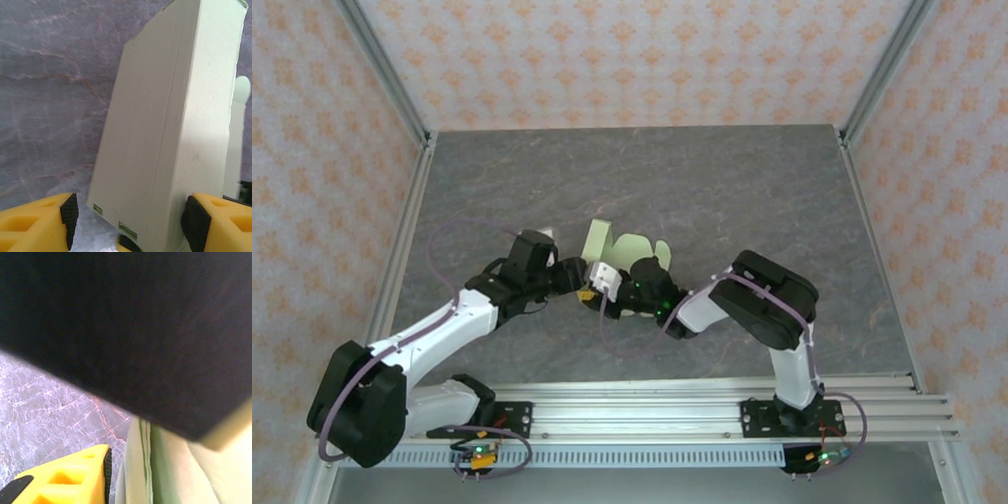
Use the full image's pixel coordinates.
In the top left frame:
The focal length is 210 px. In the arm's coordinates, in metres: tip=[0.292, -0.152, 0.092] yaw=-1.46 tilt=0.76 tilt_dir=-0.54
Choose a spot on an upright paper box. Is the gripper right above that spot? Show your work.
Upright paper box: at (174, 116)
Spot straight below the gripper: (80, 181)
Offset right in the picture: about 0.020 m
Offset up in the picture: about 0.040 m
Picture right, in the arm's axes = (cos(yaw), sin(yaw)) = (cos(-1.46), sin(-1.46)) = (0.111, -0.994)
Picture up, in the arm's axes = (-sin(yaw), cos(yaw)) = (0.994, 0.111)
Move = offset right * picture right + offset up * picture up = 0.020 * (0.111, -0.994) + 0.040 * (0.994, 0.111) = (0.042, -0.015) m
Goal = tip + move = (0.292, -0.152) + (0.042, -0.015) = (0.334, -0.167) m
Length of the move = sqrt(0.042^2 + (-0.015)^2) = 0.045 m
Lined up (within 0.02 m)? 0.045 >= 0.02, so no
